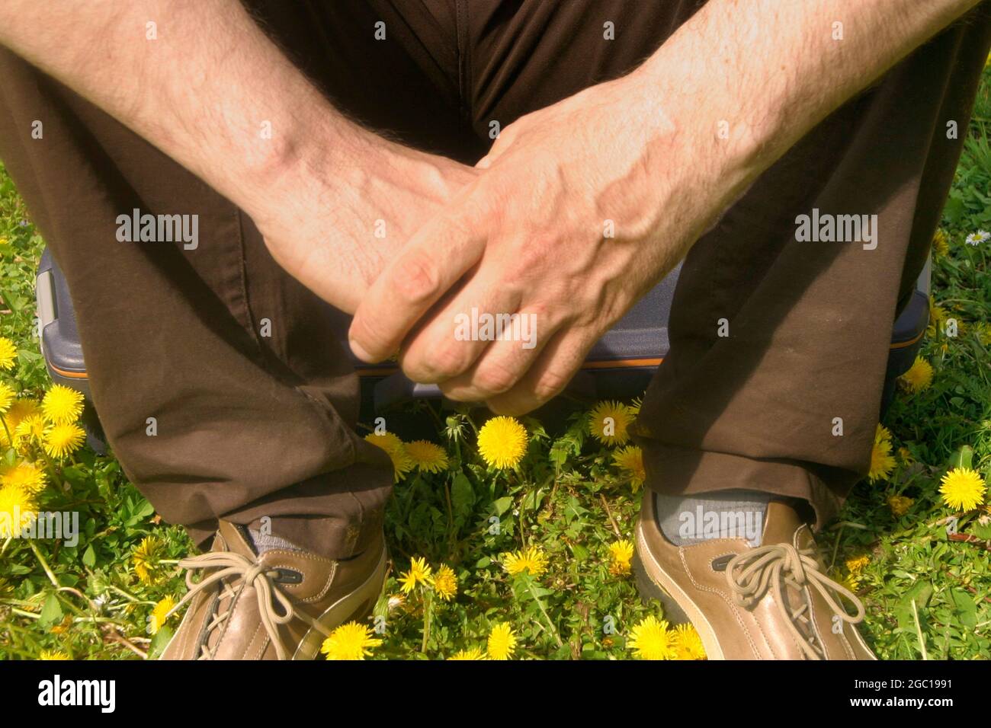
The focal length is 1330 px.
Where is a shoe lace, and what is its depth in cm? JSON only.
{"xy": [247, 579], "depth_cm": 84.1}
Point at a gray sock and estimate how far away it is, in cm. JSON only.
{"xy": [712, 516], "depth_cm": 88.4}
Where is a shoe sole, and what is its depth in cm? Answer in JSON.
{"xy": [671, 596], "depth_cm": 90.3}
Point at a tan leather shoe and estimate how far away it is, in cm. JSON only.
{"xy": [752, 592], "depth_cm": 85.0}
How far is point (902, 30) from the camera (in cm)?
72.4
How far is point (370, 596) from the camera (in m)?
0.909
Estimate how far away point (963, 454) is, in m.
1.006
